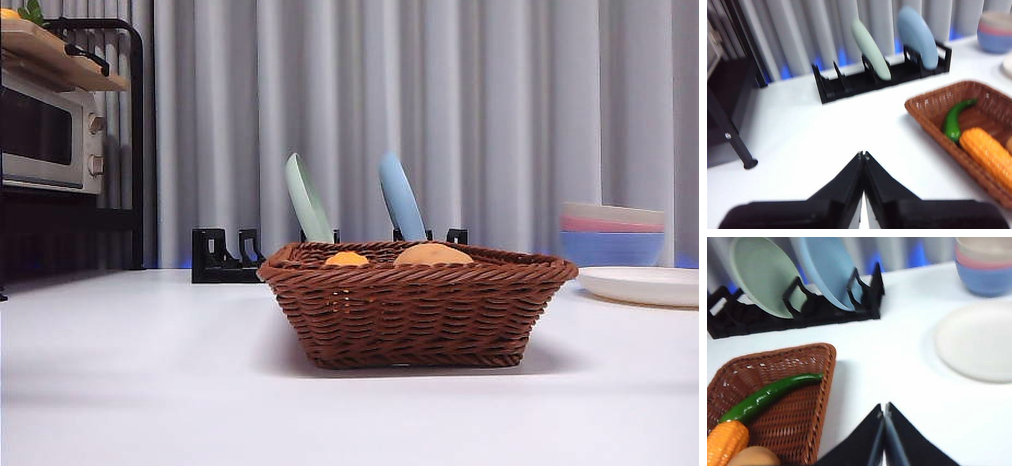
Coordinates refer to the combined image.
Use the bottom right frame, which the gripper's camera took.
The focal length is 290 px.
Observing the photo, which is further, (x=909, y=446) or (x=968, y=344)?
(x=968, y=344)

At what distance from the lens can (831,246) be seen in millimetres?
656

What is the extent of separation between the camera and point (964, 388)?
417 millimetres

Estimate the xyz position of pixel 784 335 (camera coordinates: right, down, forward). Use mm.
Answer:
(-163, -35, 653)

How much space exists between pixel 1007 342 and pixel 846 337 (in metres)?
0.30

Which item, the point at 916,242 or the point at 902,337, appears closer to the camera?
the point at 902,337

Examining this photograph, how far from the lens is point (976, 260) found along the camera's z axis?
1.701ft

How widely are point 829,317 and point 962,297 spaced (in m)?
0.29

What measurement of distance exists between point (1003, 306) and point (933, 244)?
0.993 feet

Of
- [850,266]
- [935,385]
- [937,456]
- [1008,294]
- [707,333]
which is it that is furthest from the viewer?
[707,333]

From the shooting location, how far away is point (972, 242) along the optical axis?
59.5 cm

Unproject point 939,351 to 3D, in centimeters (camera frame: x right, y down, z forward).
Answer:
(13.0, 0.0, 46.3)

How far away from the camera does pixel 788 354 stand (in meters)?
0.48

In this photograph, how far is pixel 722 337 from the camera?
70.2cm

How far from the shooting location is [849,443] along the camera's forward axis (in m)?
0.09

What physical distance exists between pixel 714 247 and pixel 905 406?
700 millimetres

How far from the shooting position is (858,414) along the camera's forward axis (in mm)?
431
